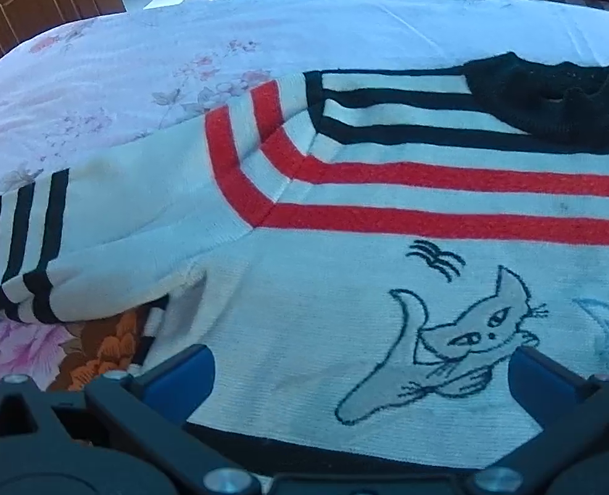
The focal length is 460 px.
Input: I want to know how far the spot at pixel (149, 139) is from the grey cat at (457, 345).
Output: About 27.7 centimetres.
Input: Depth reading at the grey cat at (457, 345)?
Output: About 19.6 centimetres.
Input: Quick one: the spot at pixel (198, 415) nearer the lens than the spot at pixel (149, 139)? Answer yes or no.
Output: Yes.
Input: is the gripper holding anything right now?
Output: no, its jaws are open and it isn't holding anything.
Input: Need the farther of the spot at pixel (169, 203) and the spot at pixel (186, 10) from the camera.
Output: The spot at pixel (186, 10).
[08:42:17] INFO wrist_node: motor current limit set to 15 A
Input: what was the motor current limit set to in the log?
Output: 15 A
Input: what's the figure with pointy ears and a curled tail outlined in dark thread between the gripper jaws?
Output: it's a cartoon-style cat design.
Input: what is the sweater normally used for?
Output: wearing to keep warm
